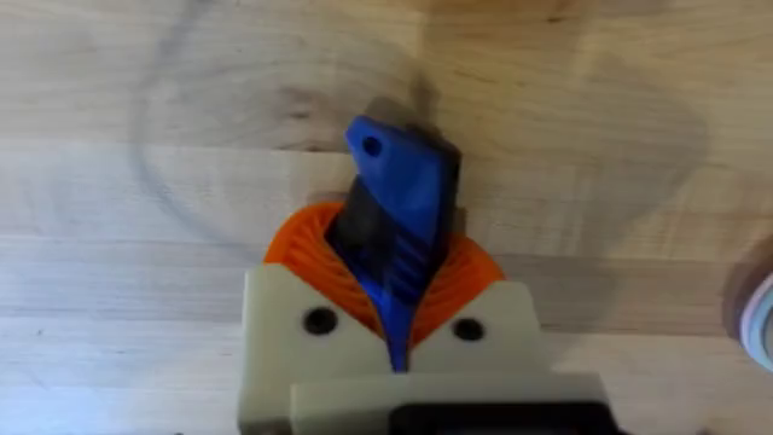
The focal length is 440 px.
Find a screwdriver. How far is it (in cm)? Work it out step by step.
Position in the image: (405, 192)
Endpoints: (328, 233), (446, 256)
Span in the image = sqrt((446 - 328)^2 + (256 - 233)^2) = 120 px
True span: about 4.9 cm
Depth = focal length * true span / span in the image = 440 * 4.9 / 120 = 18.0 cm
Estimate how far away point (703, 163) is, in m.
0.19
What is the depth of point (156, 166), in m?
0.19
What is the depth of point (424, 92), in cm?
17.8
